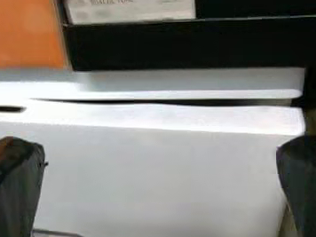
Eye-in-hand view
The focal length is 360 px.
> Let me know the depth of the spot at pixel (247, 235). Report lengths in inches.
about 10.3 inches
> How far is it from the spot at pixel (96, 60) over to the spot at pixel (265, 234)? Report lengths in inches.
about 6.7 inches
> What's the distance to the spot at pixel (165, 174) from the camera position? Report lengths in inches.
about 9.2 inches
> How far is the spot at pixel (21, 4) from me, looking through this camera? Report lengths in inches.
about 7.6 inches
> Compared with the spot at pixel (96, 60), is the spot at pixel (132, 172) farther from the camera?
yes
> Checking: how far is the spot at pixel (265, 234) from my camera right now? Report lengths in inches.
about 10.1 inches
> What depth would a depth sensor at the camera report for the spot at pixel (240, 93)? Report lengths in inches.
about 8.7 inches
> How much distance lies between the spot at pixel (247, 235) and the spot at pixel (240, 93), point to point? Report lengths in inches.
about 4.2 inches
